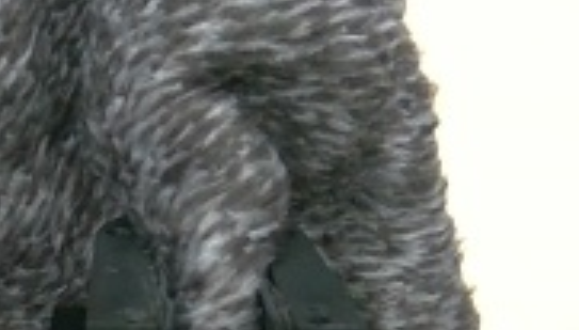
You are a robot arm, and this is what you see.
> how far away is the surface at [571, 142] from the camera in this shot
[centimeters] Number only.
21.9
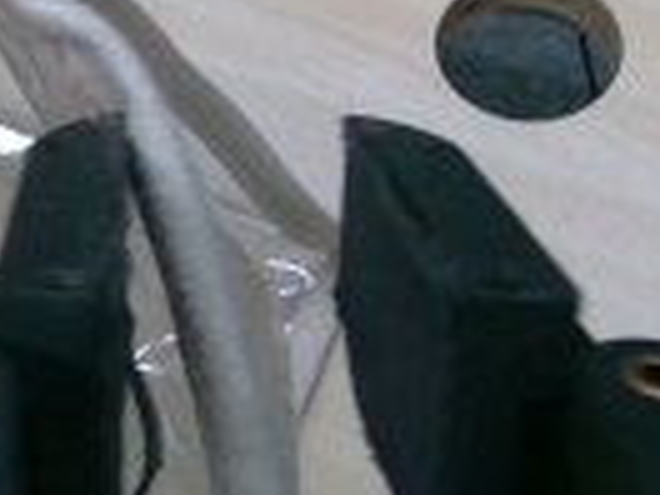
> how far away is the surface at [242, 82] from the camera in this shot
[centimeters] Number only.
31.5
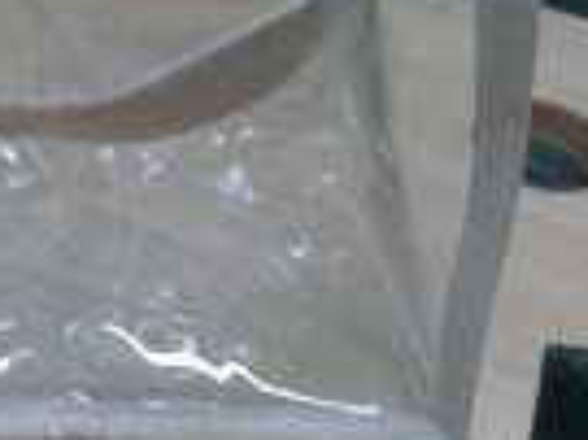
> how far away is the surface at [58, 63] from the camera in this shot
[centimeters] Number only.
37.3
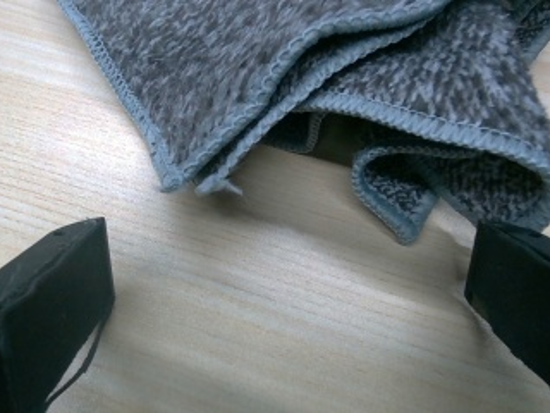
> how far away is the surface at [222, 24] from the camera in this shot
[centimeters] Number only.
12.3
